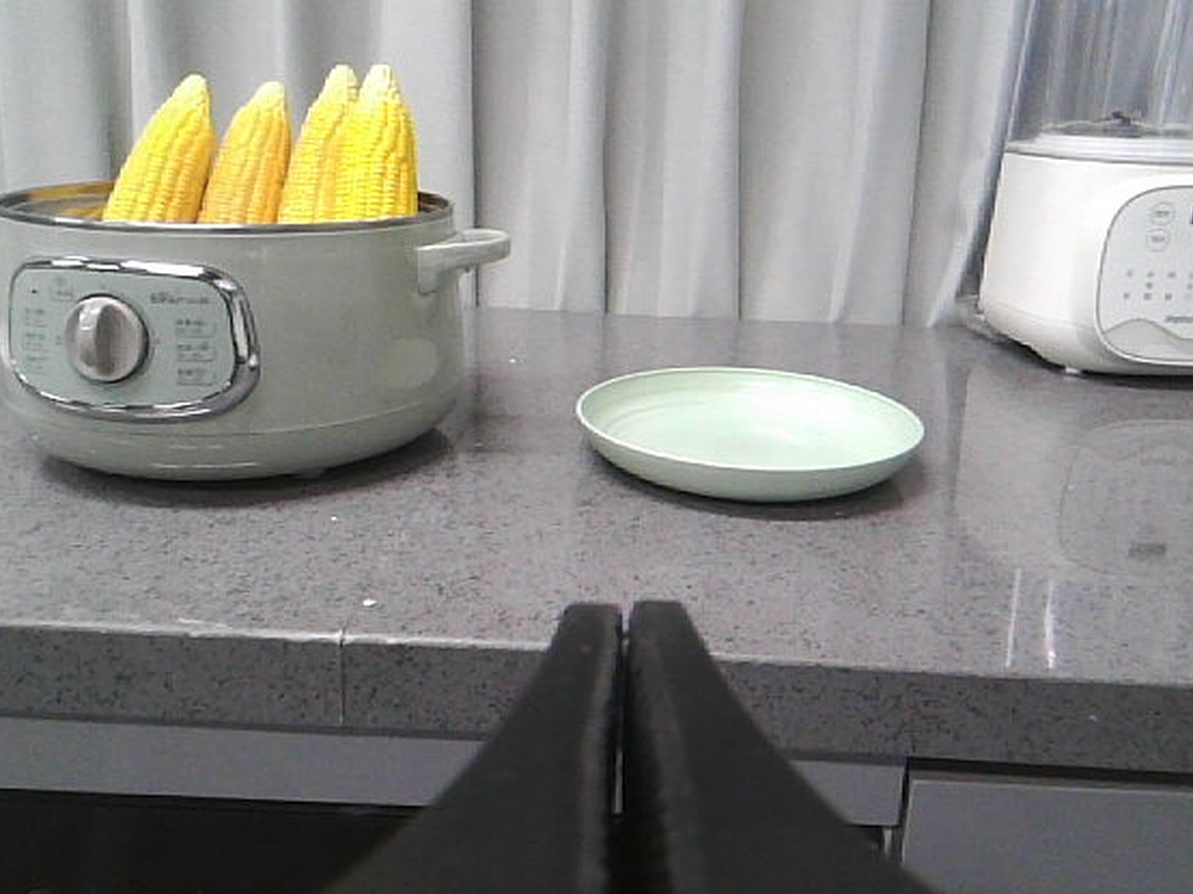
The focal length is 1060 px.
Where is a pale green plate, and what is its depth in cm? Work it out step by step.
Position in the image: (750, 436)
Opposite edges: (583, 425), (918, 444)
Span in pixels = √((918 − 583)² + (444 − 425)²) = 336 px
Physical span ≈ 19.1 cm
Depth = focal length × physical span / span in pixels = 1060 × 19.1 / 336 = 60.3 cm
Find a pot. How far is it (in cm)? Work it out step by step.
Position in the image: (181, 352)
Opposite edges: (232, 476), (240, 226)
Span in pixels = √((240 − 232)² + (476 − 226)²) = 250 px
Physical span ≈ 12.2 cm
Depth = focal length × physical span / span in pixels = 1060 × 12.2 / 250 = 51.7 cm
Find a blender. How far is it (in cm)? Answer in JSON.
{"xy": [1148, 227], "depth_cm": 77.8}
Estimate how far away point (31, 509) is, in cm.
51.9
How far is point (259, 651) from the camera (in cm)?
41.5
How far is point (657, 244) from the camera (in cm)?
102.3
